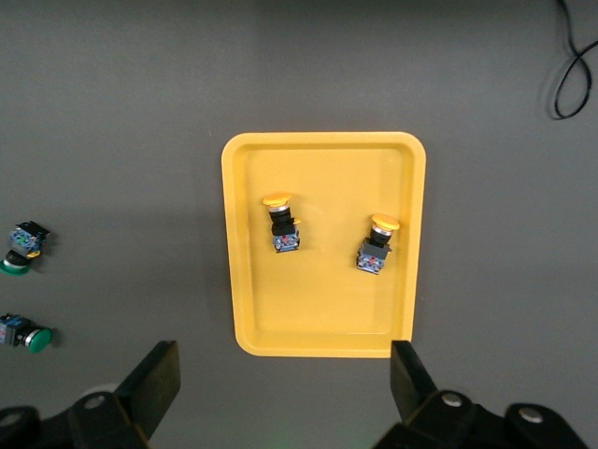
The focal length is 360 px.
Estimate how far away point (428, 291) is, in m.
0.545
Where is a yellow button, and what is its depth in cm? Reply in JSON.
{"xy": [387, 224], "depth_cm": 48.4}
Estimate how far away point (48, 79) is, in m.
0.491
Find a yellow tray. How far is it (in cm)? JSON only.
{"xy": [304, 303], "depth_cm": 56.1}
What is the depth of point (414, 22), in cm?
44.5
